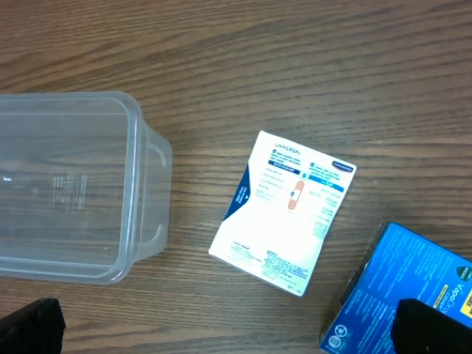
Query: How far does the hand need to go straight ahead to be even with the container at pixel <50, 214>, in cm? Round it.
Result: About 24cm.
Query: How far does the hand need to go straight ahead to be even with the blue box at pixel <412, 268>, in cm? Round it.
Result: About 14cm.
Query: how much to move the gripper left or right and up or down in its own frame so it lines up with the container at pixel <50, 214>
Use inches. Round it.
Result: Left: 7in, then down: 4in.
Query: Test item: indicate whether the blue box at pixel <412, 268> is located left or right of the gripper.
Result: Right.
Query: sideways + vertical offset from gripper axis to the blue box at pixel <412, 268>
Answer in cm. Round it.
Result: Right: 14cm, then down: 9cm.
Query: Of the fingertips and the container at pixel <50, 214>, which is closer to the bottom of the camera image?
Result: The fingertips.
